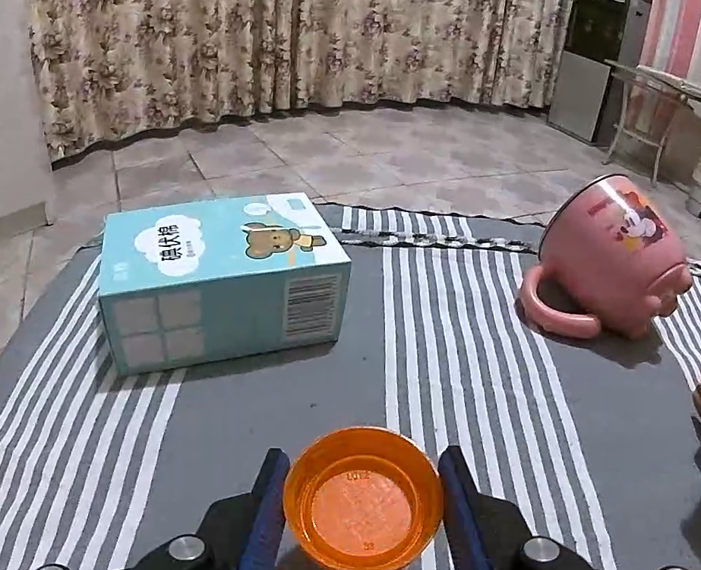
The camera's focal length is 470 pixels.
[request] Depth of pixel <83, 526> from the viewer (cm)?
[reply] 12.9 centimetres.
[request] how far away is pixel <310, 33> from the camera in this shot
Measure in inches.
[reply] 76.0 inches.
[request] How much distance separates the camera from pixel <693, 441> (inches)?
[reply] 6.9 inches.
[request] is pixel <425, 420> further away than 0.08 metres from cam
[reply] Yes.
